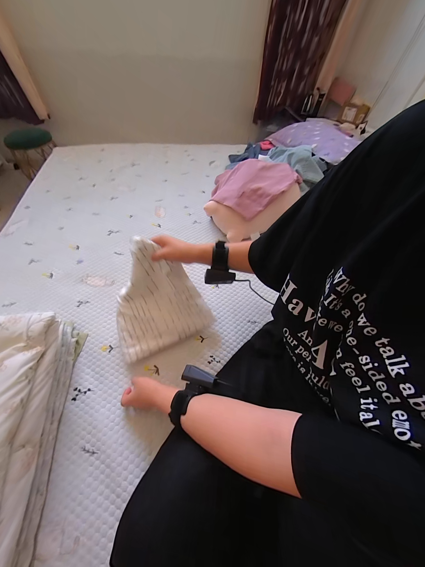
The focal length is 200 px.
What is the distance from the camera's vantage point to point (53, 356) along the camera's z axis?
1.379 feet

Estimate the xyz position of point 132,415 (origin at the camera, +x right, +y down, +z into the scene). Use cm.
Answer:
(-18.6, 30.7, 45.5)

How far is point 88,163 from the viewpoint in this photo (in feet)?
3.273

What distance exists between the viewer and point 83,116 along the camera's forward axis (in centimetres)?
151.7

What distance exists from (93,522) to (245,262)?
0.577 metres

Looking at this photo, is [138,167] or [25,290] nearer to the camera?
[25,290]

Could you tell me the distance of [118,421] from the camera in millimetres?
446

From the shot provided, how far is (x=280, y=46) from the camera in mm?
1160

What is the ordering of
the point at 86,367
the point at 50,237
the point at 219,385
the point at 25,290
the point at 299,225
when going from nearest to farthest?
the point at 299,225, the point at 219,385, the point at 86,367, the point at 25,290, the point at 50,237

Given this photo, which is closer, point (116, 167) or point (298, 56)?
point (116, 167)

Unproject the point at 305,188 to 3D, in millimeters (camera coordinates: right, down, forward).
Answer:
(408, -414, 858)

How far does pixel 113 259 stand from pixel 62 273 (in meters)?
0.162

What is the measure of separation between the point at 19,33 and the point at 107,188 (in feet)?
3.803

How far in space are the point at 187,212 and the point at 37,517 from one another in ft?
2.964

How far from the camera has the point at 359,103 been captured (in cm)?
133.7

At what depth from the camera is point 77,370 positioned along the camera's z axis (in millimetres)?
498

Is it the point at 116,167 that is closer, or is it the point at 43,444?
the point at 43,444

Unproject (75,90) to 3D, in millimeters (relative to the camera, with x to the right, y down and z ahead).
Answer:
(-948, -1336, 1361)

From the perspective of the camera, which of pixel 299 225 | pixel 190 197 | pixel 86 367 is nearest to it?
pixel 299 225

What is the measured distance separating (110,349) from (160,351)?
0.135 metres

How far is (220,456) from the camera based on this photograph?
278 mm

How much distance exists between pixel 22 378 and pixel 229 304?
1.629 ft

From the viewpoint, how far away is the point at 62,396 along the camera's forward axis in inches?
18.05
